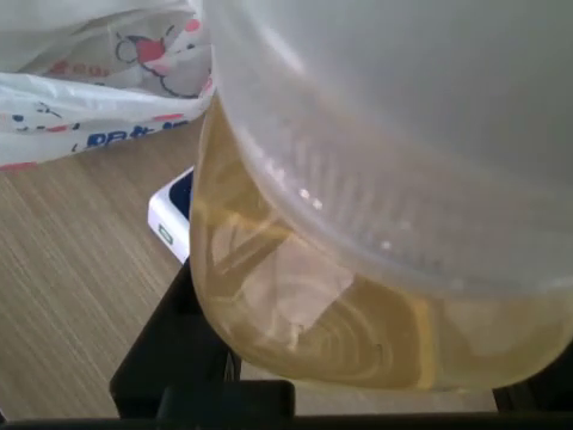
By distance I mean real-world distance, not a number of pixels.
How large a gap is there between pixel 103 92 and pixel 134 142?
4.28 inches

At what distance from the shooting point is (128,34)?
415 millimetres

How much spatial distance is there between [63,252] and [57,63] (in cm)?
18.7

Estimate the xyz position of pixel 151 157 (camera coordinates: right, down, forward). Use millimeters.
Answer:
(-127, -55, 377)

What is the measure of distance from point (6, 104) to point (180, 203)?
0.417ft

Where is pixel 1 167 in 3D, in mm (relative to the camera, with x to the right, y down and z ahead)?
(-212, -35, 306)

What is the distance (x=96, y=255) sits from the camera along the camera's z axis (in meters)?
0.332

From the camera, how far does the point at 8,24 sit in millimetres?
369

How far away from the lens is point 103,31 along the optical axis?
406 mm

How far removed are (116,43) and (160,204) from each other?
8.29 inches

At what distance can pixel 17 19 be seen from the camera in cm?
37.2

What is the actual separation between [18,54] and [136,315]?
26.4 cm

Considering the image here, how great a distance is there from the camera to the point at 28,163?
31.3 centimetres

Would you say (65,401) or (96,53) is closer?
(65,401)

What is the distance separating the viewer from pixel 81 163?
357 millimetres

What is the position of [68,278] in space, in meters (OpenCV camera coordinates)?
(-0.171, 0.051, 0.321)

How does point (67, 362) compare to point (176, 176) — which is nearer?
point (67, 362)

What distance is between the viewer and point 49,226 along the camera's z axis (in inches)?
13.05

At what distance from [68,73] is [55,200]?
13.1cm

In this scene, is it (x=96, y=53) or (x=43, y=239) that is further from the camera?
(x=96, y=53)

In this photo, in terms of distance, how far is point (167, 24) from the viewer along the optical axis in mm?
430
